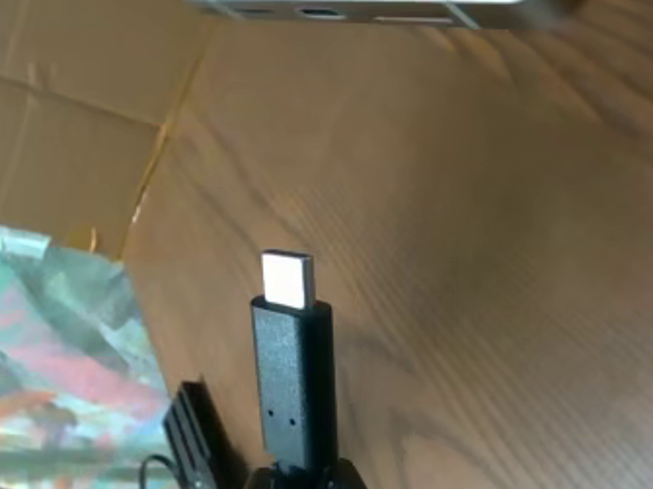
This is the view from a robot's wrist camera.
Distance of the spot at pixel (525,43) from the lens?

0.398 metres

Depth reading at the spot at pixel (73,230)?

0.883 metres

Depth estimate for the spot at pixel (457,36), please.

0.447 metres

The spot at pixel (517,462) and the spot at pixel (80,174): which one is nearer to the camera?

The spot at pixel (517,462)

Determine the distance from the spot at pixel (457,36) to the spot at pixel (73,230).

0.638 metres

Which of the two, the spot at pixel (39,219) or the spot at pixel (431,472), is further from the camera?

The spot at pixel (39,219)

